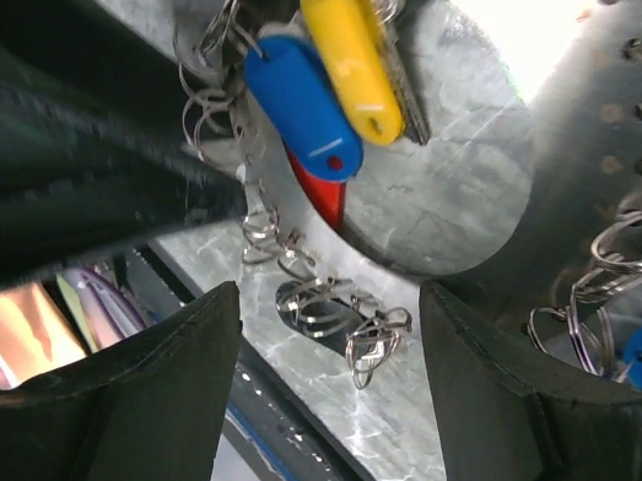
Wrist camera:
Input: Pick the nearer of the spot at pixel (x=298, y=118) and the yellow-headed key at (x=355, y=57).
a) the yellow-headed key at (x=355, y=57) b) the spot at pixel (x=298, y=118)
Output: a)
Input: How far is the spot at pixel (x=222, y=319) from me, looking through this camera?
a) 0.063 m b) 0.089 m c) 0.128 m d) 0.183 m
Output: c)
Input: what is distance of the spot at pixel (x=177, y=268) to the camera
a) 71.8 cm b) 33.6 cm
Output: b)
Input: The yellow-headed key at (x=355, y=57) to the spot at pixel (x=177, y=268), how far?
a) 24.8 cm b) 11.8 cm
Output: a)
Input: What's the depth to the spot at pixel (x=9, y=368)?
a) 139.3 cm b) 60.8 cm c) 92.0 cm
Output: c)
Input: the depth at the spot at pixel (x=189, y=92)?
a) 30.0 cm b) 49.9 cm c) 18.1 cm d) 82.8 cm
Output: c)
